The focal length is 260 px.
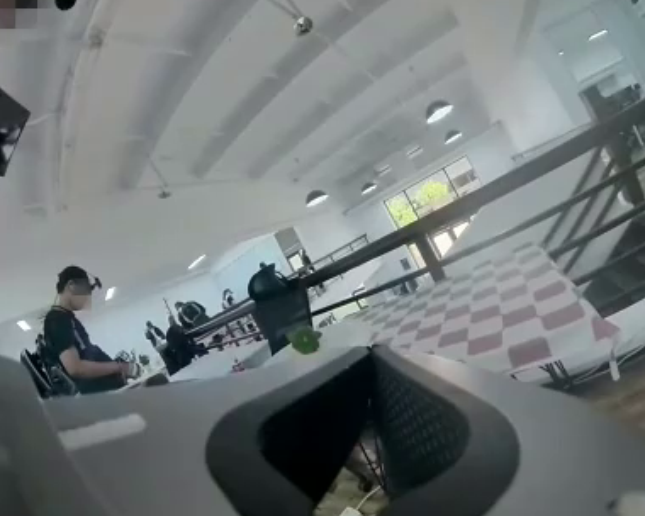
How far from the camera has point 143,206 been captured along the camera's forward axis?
4798mm

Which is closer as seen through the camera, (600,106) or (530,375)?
(530,375)

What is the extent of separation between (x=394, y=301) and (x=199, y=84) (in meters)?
3.87

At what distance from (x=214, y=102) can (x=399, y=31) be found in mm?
3282

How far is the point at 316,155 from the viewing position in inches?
241.93

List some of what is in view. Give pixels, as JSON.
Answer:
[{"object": "person", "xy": [78, 328]}]

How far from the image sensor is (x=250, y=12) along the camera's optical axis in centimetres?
204.1

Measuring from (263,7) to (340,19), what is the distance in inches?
46.52

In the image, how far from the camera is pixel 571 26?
5.442 ft

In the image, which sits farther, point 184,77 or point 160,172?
point 160,172

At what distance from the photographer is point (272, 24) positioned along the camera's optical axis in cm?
260.3

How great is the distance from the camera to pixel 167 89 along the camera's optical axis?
2.94 m

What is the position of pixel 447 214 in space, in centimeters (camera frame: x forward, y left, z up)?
(110.4, -58.5, 19.9)

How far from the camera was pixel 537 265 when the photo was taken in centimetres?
66.8

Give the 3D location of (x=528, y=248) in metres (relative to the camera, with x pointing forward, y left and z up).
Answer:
(0.822, -0.814, 0.019)

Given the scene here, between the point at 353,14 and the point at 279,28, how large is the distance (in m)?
1.11

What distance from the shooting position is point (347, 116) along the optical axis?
5143 mm

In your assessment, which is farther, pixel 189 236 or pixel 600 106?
pixel 189 236
